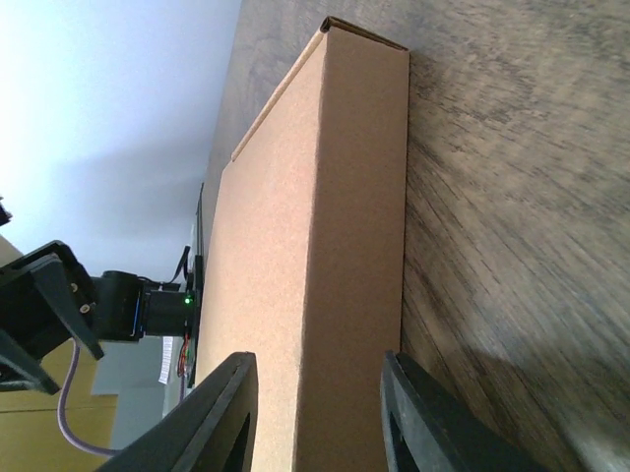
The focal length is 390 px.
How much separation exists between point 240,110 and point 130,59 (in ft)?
1.041

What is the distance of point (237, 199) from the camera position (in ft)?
0.712

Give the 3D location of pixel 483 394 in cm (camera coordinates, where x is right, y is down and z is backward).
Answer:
(3.7, 3.5, -8.3)

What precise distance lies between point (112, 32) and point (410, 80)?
63.5cm

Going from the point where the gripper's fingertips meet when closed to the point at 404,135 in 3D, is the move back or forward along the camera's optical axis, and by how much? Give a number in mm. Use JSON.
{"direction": "forward", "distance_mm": 26}

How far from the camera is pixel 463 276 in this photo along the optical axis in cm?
9.3

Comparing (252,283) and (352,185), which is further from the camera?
(252,283)

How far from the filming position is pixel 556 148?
2.94 inches

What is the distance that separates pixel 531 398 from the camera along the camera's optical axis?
0.073m

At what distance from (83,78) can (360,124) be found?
673 millimetres

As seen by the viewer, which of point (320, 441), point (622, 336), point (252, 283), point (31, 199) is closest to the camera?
point (622, 336)

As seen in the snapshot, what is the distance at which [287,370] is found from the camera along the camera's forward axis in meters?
0.101

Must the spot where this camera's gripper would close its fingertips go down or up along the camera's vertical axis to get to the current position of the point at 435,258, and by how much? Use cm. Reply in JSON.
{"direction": "up", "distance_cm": 2.8}

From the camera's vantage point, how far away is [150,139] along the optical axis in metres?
0.700

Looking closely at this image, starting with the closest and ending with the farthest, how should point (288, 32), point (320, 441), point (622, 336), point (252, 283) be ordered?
point (622, 336) < point (320, 441) < point (252, 283) < point (288, 32)

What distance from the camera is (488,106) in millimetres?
93

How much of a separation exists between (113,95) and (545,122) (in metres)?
0.716

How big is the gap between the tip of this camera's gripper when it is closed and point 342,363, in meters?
0.007

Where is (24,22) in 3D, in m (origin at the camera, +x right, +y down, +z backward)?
(-0.423, -0.313, -0.558)

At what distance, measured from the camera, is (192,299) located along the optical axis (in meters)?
0.529

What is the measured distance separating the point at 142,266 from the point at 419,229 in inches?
34.82

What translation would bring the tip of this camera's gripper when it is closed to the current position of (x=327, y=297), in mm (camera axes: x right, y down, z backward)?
(2, -18, -5)

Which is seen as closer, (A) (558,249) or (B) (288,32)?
(A) (558,249)

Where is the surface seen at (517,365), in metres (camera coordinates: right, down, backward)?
(0.041, 0.026, -0.077)

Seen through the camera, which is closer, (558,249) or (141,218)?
(558,249)

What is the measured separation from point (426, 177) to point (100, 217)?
815mm

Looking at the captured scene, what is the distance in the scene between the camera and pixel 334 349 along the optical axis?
0.322 ft
